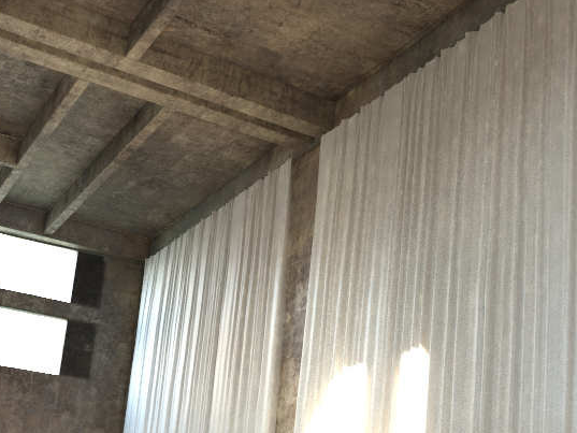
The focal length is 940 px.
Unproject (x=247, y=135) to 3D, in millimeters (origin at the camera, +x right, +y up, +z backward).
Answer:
(-741, 1479, -18269)

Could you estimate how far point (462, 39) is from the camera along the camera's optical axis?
13211mm

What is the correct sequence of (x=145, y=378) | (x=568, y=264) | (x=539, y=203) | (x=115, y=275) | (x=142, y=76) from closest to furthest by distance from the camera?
(x=568, y=264) → (x=539, y=203) → (x=142, y=76) → (x=145, y=378) → (x=115, y=275)

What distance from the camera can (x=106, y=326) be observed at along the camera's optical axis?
23514mm

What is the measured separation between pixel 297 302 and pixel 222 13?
474 cm

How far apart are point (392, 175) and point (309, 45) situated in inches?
103

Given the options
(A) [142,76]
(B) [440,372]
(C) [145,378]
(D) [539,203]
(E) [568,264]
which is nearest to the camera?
(E) [568,264]

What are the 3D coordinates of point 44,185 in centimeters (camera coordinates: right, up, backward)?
(-531, 62, -2171)

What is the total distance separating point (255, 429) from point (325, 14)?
266 inches

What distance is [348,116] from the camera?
1604 cm

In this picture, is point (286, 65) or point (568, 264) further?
point (286, 65)

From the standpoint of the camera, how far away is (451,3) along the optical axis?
13617 millimetres

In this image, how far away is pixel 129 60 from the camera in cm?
1508

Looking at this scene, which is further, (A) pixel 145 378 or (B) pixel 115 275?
(B) pixel 115 275

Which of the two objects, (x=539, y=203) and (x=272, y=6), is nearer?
(x=539, y=203)

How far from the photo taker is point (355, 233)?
47.1 feet

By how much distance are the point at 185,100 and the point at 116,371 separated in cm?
949

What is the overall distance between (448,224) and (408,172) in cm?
143

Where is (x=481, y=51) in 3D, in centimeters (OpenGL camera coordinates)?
(255, 216, -1261)

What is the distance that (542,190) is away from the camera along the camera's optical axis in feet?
35.0

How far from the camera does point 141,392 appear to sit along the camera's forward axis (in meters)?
21.6

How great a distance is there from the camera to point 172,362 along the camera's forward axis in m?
20.1

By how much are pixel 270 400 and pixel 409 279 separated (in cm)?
418
